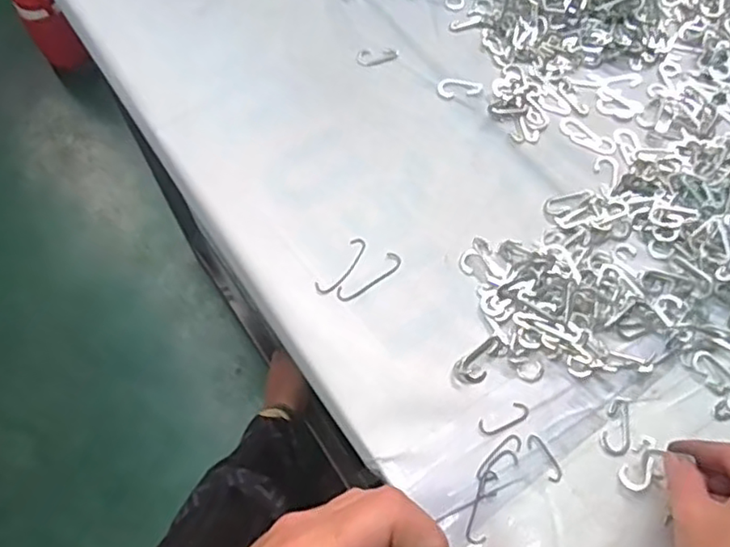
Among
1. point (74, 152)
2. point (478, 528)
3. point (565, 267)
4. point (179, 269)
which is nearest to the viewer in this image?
point (478, 528)

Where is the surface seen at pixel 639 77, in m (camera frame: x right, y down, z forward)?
(0.240, -0.172, 0.542)

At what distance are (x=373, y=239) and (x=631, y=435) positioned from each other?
0.220 m

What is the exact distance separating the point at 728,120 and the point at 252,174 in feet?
1.297

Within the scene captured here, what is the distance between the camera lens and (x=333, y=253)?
468 mm

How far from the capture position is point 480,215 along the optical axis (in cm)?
48.3

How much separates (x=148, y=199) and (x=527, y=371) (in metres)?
1.272

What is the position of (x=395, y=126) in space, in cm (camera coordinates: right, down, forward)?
(2.6, -12.3, 52.5)

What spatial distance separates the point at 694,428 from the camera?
40.6cm

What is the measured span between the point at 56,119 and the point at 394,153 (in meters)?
1.400

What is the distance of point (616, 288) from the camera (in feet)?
1.457

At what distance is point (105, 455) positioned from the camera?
1199 mm

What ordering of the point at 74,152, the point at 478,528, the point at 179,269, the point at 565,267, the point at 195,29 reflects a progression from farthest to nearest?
the point at 74,152, the point at 179,269, the point at 195,29, the point at 565,267, the point at 478,528

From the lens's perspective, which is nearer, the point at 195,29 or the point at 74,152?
the point at 195,29

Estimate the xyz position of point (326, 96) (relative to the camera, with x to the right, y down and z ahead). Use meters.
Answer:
(-0.033, -0.153, 0.539)

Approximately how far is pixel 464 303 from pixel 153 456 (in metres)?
0.956

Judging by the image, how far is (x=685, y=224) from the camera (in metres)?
0.462

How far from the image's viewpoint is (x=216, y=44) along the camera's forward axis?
0.570 metres

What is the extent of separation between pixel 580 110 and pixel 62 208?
4.424 feet

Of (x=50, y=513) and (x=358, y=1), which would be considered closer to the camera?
(x=358, y=1)

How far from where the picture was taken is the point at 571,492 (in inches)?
15.37

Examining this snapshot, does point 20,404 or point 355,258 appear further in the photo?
point 20,404

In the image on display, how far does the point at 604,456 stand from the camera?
1.310 feet
